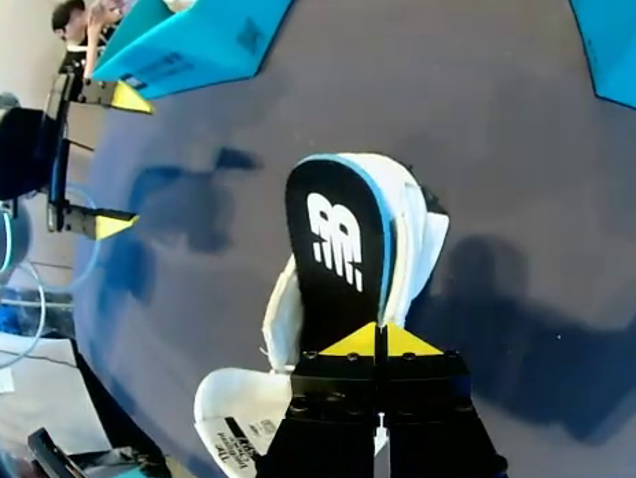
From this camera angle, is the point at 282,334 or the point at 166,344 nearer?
the point at 282,334

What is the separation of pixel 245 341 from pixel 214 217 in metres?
0.146

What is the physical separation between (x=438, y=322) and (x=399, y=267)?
113mm

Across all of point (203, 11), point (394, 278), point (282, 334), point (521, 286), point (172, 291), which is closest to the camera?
point (394, 278)

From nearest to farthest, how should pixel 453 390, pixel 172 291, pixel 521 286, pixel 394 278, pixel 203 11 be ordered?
pixel 453 390 → pixel 394 278 → pixel 521 286 → pixel 203 11 → pixel 172 291

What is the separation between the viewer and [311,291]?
7.26 inches

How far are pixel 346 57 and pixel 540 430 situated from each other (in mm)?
446

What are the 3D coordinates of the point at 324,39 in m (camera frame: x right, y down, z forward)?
(-0.004, -0.245, 0.298)

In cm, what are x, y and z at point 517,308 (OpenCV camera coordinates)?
(16.0, 6.2, 19.3)

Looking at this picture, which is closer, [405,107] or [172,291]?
[405,107]

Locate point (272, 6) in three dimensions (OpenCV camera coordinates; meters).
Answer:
(-0.085, -0.317, 0.306)

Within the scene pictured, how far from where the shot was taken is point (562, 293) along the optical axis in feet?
0.576

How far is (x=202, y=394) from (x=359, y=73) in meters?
0.311

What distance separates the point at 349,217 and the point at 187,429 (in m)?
0.441

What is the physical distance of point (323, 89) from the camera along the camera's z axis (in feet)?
0.947

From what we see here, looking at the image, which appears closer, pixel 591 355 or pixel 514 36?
pixel 591 355

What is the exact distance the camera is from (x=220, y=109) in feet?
1.168

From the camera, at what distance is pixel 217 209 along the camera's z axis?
334 millimetres

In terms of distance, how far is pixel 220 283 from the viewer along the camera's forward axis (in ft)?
1.060

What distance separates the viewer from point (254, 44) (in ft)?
1.015

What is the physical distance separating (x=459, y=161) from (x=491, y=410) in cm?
23.0

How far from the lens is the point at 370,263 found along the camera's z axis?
0.145 metres

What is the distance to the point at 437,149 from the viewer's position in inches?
9.14
